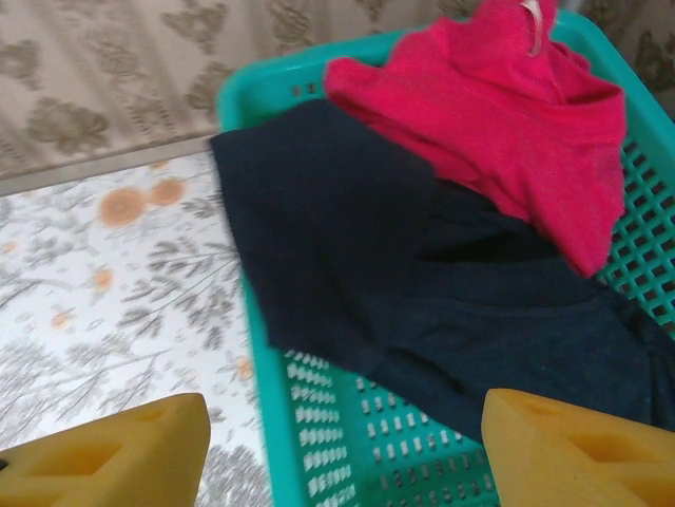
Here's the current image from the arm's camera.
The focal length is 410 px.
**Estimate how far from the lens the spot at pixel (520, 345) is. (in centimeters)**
About 21.3 centimeters.

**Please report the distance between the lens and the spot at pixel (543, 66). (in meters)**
About 0.236 meters from the camera.

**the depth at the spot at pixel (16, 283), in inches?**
I'd estimate 12.9 inches.

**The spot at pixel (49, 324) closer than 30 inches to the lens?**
Yes

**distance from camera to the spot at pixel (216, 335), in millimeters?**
Somewhere near 304 millimeters.

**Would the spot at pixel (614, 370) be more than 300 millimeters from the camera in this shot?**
No

